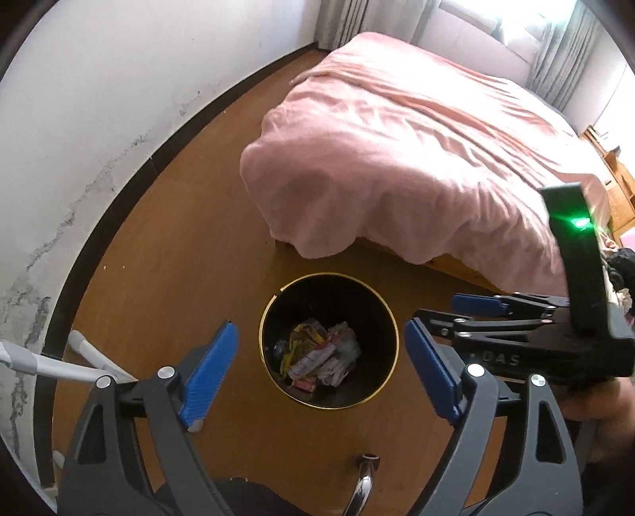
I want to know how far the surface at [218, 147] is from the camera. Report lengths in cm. 90.8
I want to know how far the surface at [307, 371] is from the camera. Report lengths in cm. 49.9
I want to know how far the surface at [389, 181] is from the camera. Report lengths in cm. 33.5
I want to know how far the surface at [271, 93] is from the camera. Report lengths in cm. 121.9
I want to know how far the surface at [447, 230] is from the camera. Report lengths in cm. 39.2
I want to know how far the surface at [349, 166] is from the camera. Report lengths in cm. 33.3
